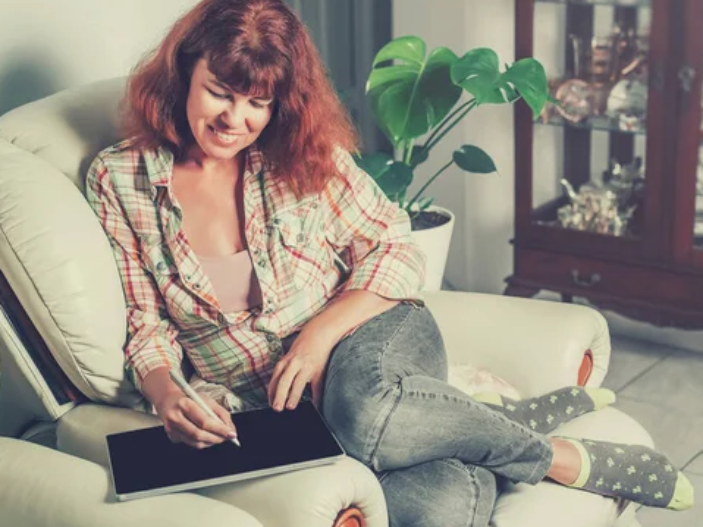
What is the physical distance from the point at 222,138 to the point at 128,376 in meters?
0.39

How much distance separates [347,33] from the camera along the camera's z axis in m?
3.84

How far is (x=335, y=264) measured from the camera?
197 centimetres

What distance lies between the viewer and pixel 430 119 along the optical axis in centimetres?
268

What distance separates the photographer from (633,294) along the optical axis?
3.13 meters

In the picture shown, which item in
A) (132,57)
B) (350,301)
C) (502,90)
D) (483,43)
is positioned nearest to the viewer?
(350,301)

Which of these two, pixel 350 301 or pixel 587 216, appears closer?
pixel 350 301

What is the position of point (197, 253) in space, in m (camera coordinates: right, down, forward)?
(-0.24, -0.02, 1.83)

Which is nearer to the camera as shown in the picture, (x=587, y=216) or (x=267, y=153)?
(x=267, y=153)

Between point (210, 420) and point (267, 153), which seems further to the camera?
point (267, 153)

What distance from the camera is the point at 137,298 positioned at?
1800 millimetres

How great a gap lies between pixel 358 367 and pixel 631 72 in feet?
5.26

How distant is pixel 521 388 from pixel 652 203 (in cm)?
120

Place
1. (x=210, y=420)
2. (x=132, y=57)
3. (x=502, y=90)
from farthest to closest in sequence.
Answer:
(x=502, y=90) > (x=132, y=57) > (x=210, y=420)

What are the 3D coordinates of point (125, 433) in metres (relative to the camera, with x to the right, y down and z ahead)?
(-0.31, 0.23, 1.60)

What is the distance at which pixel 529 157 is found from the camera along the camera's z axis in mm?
3205

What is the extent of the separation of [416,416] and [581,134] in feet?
5.58

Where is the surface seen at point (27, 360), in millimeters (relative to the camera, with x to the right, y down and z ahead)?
(-467, 139, 1678)

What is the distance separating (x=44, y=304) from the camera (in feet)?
5.38

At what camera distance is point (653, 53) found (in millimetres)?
2922

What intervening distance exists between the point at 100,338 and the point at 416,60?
1.26m

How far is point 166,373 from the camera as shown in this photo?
171 cm

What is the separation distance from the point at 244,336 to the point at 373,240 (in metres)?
0.28
